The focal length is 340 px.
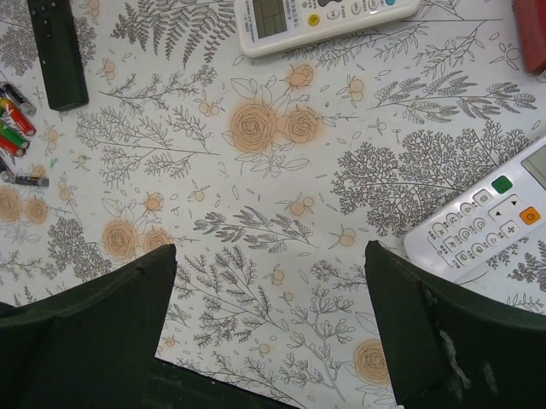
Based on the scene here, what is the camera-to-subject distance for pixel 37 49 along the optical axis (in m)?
0.315

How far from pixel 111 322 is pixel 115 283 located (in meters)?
0.012

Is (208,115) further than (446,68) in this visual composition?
Yes

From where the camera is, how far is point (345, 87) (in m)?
0.260

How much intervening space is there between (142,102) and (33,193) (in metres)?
0.162

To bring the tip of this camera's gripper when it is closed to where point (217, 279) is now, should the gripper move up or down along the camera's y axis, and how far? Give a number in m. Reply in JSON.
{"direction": "down", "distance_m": 0.046}

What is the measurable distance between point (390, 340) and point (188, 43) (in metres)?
0.281

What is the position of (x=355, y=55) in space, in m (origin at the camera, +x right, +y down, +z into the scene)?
(0.063, -0.117, 0.255)

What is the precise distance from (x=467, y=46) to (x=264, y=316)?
26.3cm

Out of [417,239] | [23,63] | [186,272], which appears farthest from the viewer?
[23,63]

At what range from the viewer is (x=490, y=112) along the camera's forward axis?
23.6 cm

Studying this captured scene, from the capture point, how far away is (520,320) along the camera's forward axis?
0.067 meters

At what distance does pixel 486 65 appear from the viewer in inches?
9.20

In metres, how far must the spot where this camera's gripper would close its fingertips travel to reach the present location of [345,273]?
0.142

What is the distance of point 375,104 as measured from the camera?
255mm

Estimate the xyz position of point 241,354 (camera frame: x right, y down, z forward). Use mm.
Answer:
(-30, 133, 305)

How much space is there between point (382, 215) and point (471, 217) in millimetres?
61

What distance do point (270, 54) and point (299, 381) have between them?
0.274 meters

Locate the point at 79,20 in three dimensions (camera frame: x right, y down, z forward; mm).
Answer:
(-184, -179, 315)

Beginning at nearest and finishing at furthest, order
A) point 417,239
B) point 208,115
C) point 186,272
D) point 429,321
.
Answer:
point 429,321 → point 417,239 → point 208,115 → point 186,272

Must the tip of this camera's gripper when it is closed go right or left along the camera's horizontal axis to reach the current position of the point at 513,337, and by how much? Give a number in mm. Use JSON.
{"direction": "right", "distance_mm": 43}

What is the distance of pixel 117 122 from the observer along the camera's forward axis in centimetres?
31.5

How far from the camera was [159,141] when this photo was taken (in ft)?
1.001

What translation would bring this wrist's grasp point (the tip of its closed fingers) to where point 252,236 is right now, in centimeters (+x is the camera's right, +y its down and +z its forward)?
(-1.7, 0.5, 14.2)

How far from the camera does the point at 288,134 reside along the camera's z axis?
0.274 m

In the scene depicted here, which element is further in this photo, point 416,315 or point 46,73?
point 46,73
